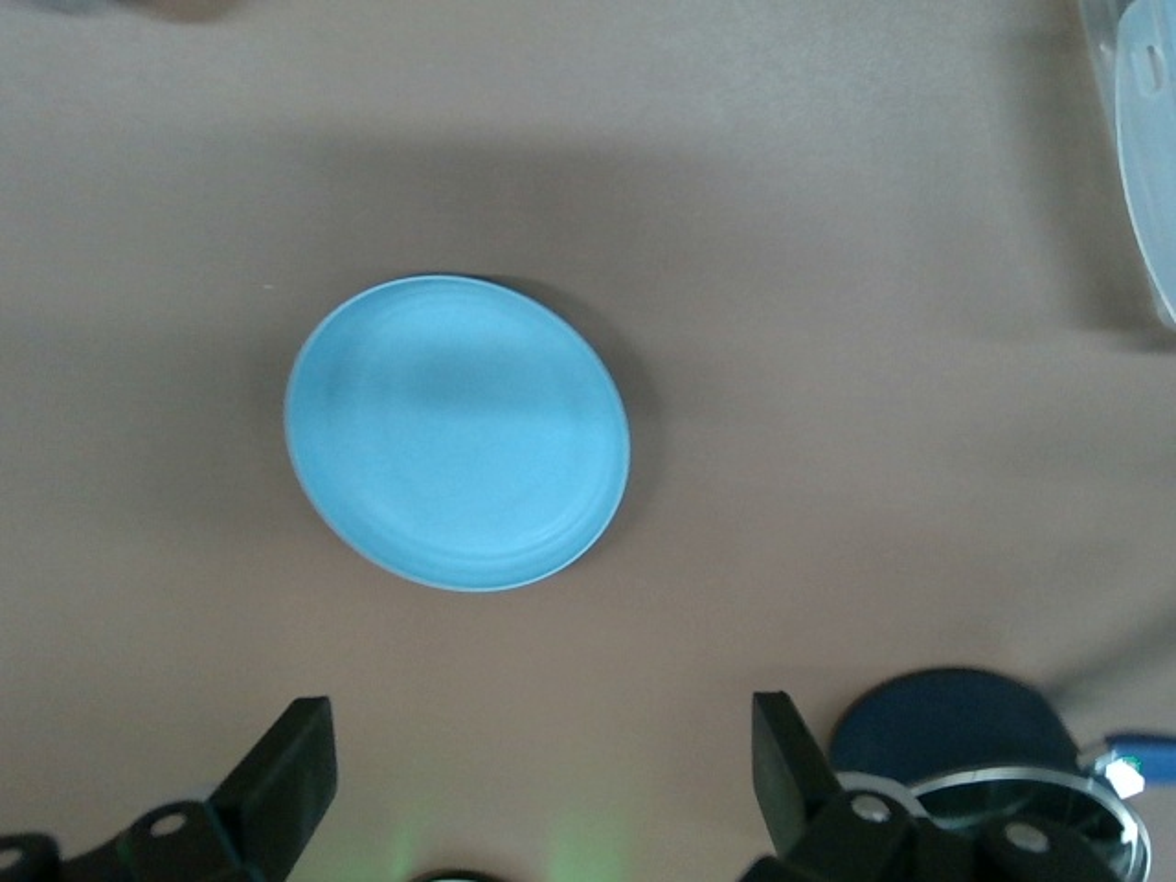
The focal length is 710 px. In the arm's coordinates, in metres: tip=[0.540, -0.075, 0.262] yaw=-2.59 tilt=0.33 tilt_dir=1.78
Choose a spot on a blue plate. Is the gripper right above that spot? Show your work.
Blue plate: pixel (460, 430)
Where the gripper would land: (621, 354)
Gap right in the image ~ -0.099 m
Gap up in the image ~ -0.050 m
Image right, in the arm's axes = (cos(yaw), sin(yaw)) = (cos(-2.59), sin(-2.59)) = (-0.852, -0.524)
Image up, in the arm's axes = (-sin(yaw), cos(yaw)) = (0.524, -0.852)
Move = gap right * image right + gap up * image up = -0.099 * (-0.852, -0.524) + (-0.050) * (0.524, -0.852) = (0.058, 0.094) m
New position = tip + move = (0.540, -0.075) + (0.058, 0.094) = (0.598, 0.019) m
Length of the move = sqrt(0.058**2 + 0.094**2) = 0.110 m
Lined up (within 0.02 m)? 0.110 >= 0.02, so no
